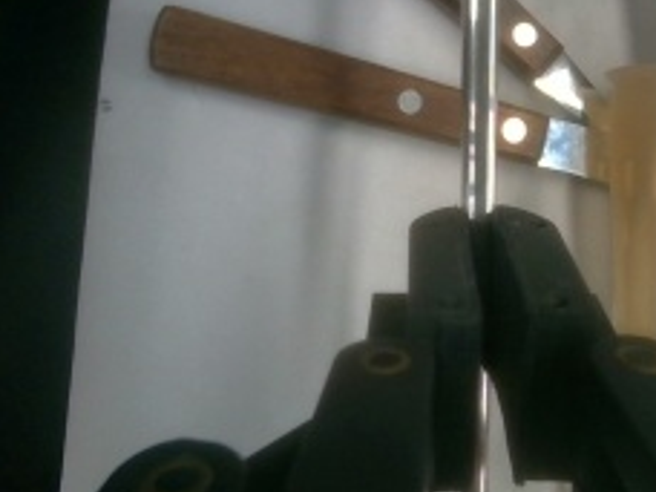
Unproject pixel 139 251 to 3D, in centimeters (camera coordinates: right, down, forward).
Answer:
(-4.5, 0.1, 16.1)

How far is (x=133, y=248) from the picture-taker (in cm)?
16.1

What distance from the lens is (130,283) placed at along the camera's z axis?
161mm

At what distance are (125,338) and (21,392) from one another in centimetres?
3.1

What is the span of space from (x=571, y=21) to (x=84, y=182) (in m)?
0.133

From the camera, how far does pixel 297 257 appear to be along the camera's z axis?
0.163 meters

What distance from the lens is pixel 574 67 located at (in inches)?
6.17

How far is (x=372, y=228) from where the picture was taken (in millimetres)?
163

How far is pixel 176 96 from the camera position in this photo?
0.521ft

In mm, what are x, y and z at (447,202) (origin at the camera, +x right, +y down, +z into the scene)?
(32, -12, 164)

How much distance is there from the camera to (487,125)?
8.7cm

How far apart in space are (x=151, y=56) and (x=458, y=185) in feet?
0.267

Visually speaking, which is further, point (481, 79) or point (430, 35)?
point (430, 35)

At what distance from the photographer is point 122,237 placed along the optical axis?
0.526 ft

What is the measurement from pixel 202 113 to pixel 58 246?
4.8cm

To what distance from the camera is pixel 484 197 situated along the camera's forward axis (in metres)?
0.091

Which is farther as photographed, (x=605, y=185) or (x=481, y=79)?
(x=605, y=185)

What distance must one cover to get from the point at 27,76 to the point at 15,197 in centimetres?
3.1

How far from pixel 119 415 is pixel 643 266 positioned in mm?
135

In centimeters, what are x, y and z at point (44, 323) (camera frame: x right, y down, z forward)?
(-6.8, 1.9, 16.6)
